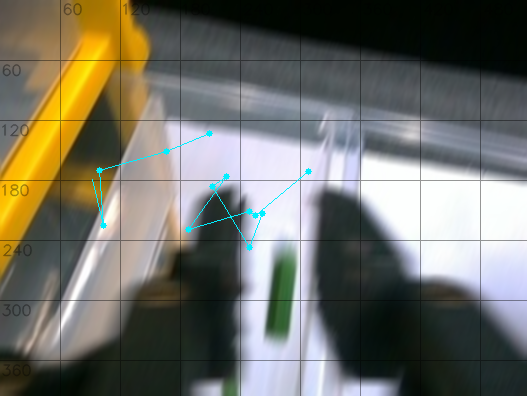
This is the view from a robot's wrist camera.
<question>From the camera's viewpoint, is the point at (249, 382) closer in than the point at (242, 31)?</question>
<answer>yep</answer>
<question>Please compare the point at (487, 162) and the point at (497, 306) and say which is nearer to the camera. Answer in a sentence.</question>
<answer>From the camera's viewpoint, the closer of the point at (487, 162) and the point at (497, 306) is the point at (497, 306).</answer>
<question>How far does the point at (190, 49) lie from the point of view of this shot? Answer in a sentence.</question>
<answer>Relative to the camera, the point at (190, 49) sits at a depth of 1285 mm.</answer>
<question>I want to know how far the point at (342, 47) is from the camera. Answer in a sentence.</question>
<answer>The z-distance from the camera to the point at (342, 47) is 1230 mm.</answer>
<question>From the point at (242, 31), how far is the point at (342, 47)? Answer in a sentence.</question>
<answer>The actual distance between the point at (242, 31) and the point at (342, 47) is close to 307 mm.</answer>
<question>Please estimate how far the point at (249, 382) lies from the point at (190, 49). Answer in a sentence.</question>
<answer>Between the point at (249, 382) and the point at (190, 49), the distance is 1157 mm.</answer>
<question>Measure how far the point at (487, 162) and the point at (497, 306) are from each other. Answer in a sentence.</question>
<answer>The point at (487, 162) and the point at (497, 306) sit about 953 mm from each other.</answer>
